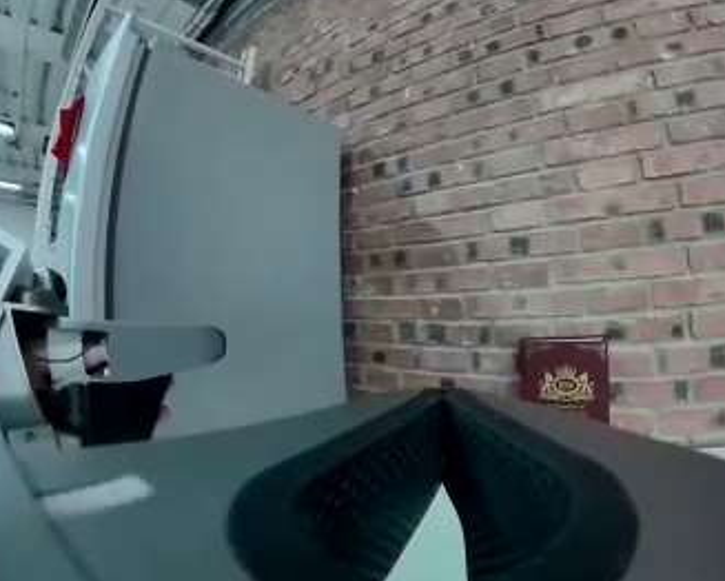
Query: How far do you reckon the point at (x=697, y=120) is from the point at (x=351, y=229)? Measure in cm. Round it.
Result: It's about 81 centimeters.
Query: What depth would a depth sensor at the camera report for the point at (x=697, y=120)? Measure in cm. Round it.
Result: 34 centimeters.
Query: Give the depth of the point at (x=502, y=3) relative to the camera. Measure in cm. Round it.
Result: Its depth is about 55 centimeters.
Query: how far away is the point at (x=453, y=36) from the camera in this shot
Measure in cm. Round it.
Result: Roughly 65 centimeters from the viewpoint.
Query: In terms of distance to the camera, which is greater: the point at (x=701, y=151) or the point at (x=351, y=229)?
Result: It's the point at (x=351, y=229).
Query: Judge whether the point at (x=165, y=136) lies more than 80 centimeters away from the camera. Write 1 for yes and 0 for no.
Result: 0
